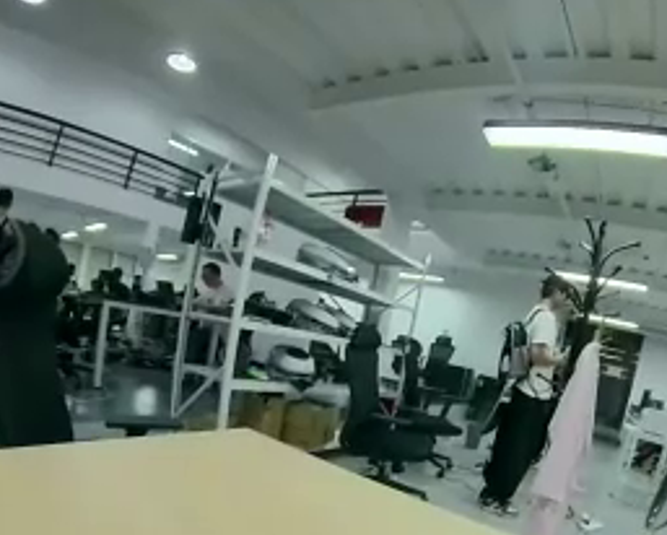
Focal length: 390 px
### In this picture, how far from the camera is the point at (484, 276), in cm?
495 centimeters

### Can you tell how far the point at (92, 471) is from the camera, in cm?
56 centimeters

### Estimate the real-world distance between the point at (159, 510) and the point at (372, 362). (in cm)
208 centimeters

